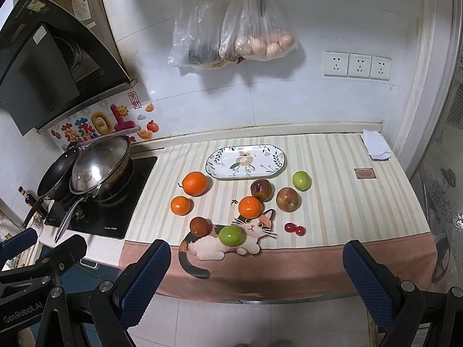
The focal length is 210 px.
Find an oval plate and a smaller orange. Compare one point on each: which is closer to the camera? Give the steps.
Oval plate: pixel (251, 160), depth ~ 73.4 cm
Smaller orange: pixel (249, 207), depth ~ 56.6 cm
Compare the depths: 56.6 < 73.4
Answer: smaller orange
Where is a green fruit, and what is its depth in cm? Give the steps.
Position in the image: (301, 180)
Edges: (297, 171), (306, 190)
Size in the image = sqrt((306 - 297)**2 + (190 - 171)**2) = 21 px
Physical size ~ 6.2 cm
Distance = focal length * physical size / size in the image = 210 * 6.2 / 21 = 62.0 cm
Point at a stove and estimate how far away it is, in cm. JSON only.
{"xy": [107, 218], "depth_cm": 63.7}
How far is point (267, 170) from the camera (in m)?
0.695
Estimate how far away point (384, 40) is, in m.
0.482
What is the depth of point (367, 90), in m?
0.653
